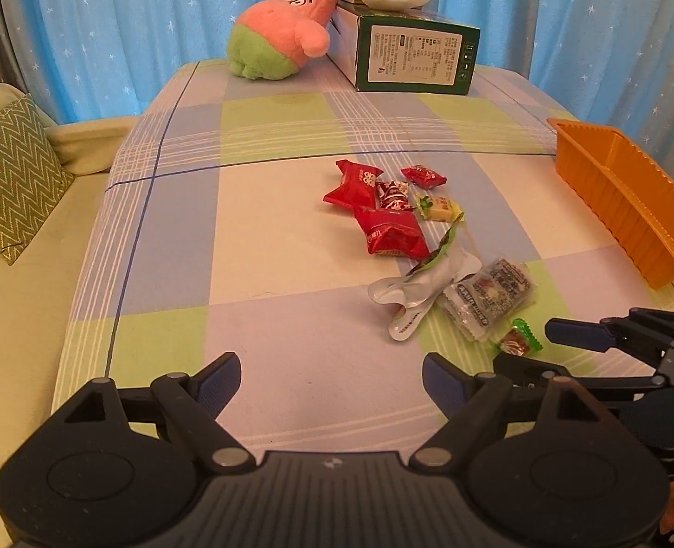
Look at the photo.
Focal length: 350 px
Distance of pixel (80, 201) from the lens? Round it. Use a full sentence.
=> Pixel (80, 201) appears at a camera distance of 80 centimeters.
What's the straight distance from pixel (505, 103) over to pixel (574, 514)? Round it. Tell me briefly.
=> Straight-line distance, pixel (505, 103) to pixel (574, 514): 64 centimeters.
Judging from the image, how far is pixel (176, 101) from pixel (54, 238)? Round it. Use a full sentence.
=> Measured point to point, pixel (176, 101) and pixel (54, 238) are 60 centimeters apart.
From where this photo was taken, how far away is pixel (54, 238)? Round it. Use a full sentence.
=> Relative to the camera, pixel (54, 238) sits at a depth of 71 centimeters.
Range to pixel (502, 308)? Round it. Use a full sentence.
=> Pixel (502, 308) appears at a camera distance of 23 centimeters.
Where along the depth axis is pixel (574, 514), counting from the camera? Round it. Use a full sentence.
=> The scene depth at pixel (574, 514) is 4 centimeters.
